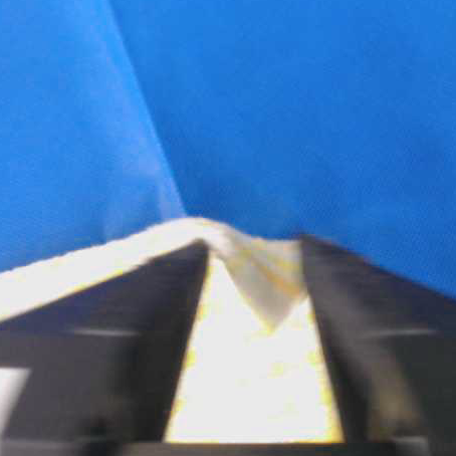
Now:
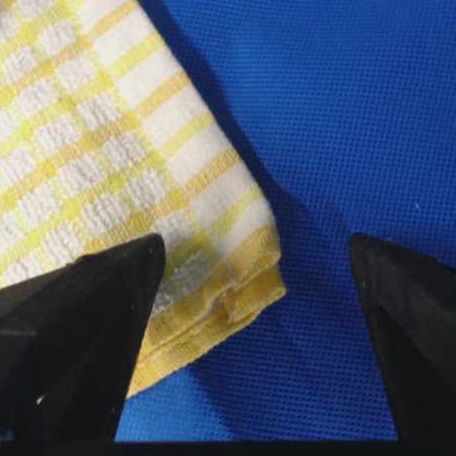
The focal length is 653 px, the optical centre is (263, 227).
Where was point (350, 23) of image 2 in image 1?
[450, 242]
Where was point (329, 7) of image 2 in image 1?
[437, 224]
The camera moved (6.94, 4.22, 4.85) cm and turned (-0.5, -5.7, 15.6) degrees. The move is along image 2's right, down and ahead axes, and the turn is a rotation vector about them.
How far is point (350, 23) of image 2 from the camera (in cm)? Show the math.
In image 1: (450, 242)
Lens distortion: small
Corrected for the turn = (450, 242) rotated by (0.5, 5.7, -15.6) degrees = (518, 175)
Disparity in x = 518 - 350 = 168 px
Pixels from centre = 518 - 263 = 255 px
Depth = (focal length × move right - pixels from centre × move ahead) / disparity = (653 × 6.94 - 255 × 4.85) / 168 = (4531.82 - 1236.75) / 168 = 3295.07 / 168 = 19.6 cm
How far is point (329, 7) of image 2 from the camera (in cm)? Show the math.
In image 1: (437, 224)
Lens distortion: small
Corrected for the turn = (437, 224) rotated by (0.5, 5.7, -15.6) degrees = (500, 161)
Disparity in x = 500 - 329 = 171 px
Pixels from centre = 500 - 263 = 237 px
Depth = (focal length × move right - pixels from centre × move ahead) / disparity = (653 × 6.94 - 237 × 4.85) / 171 = (4531.82 - 1149.45) / 171 = 3382.37 / 171 = 19.8 cm
